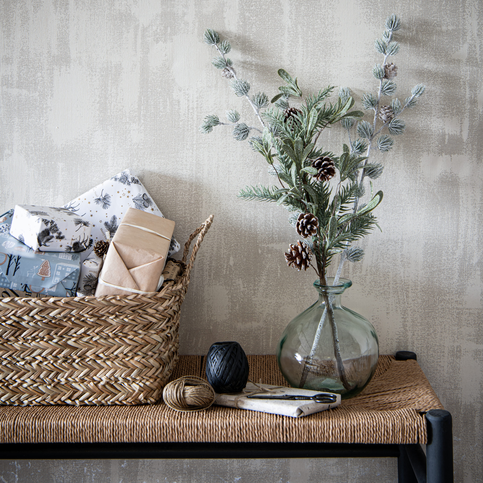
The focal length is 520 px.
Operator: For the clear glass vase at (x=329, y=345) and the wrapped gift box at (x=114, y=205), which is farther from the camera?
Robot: The wrapped gift box.
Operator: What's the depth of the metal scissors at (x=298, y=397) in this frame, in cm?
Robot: 88.9 centimetres.
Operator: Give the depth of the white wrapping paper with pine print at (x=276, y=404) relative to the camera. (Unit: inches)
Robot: 34.2 inches.
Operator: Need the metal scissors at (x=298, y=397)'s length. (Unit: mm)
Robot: 153 millimetres.
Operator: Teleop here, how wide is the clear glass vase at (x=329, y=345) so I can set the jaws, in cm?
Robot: 18.1 centimetres.
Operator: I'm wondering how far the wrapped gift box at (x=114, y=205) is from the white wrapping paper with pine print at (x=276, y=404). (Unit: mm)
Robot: 532 millimetres.
